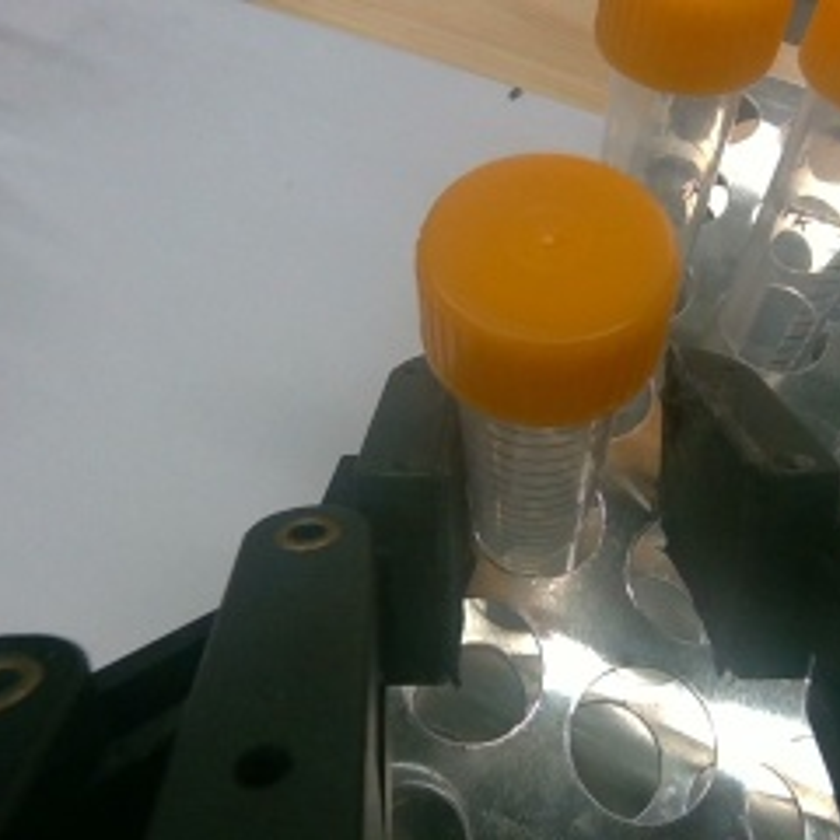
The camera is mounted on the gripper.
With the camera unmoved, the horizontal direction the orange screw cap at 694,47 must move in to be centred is left.
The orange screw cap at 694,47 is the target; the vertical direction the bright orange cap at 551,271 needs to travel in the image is up.
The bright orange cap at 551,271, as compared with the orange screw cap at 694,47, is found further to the left in the image.
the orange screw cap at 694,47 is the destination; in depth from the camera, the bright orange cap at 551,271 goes farther
